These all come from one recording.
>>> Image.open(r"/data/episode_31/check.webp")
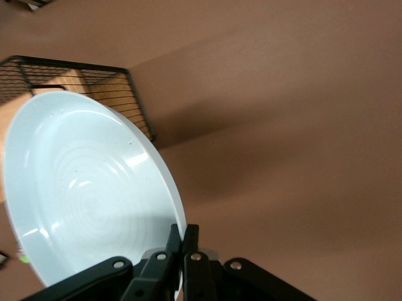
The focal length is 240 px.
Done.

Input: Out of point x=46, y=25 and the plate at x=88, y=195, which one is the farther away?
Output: point x=46, y=25
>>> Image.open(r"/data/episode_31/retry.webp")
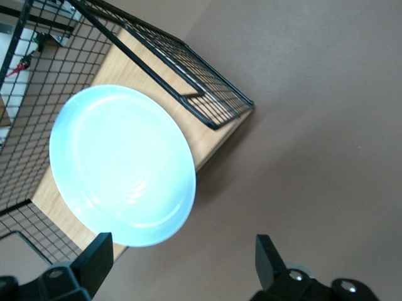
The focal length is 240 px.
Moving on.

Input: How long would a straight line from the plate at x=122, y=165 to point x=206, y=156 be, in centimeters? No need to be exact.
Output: 10
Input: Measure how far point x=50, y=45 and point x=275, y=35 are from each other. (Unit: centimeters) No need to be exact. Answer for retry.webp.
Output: 41
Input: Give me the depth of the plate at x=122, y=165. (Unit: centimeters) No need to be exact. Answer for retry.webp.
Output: 28
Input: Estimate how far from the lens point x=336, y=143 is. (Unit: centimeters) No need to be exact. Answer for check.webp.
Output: 45
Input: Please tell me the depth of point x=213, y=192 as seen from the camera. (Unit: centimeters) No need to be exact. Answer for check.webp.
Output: 53
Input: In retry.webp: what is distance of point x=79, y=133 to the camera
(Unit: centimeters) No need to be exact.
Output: 28
